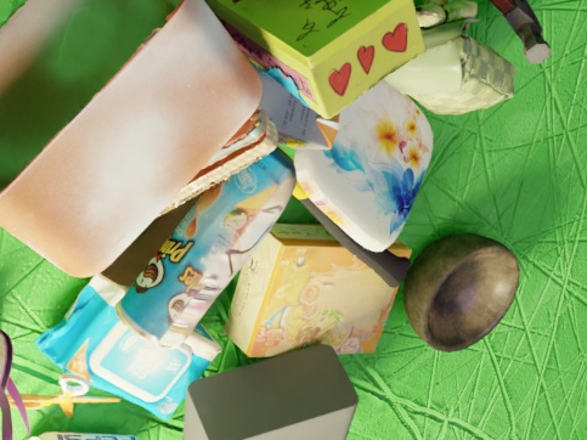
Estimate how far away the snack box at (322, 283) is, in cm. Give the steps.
Edge pixels: (234, 290), (398, 290)
Real size parallel to the image plane ≈ 19.4 cm
Size in the image = 398 − 234 = 164 px
Focal length ≈ 1120 px
Depth = focal length × real size ÷ size in the image = 1120 × 19.4 ÷ 164 = 132.5 cm
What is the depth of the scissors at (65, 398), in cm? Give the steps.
Edge pixels: (21, 396), (119, 399)
Real size parallel to the image plane ≈ 10.6 cm
Size in the image = √((119 − 21)² + (399 − 396)²) = 98 px
Depth = focal length × real size ÷ size in the image = 1120 × 10.6 ÷ 98 = 121.1 cm
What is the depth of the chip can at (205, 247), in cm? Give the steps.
Edge pixels: (281, 152), (143, 335)
Real size parallel to the image plane ≈ 22.9 cm
Size in the image = √((281 − 143)² + (335 − 152)²) = 229 px
Depth = focal length × real size ÷ size in the image = 1120 × 22.9 ÷ 229 = 112.0 cm
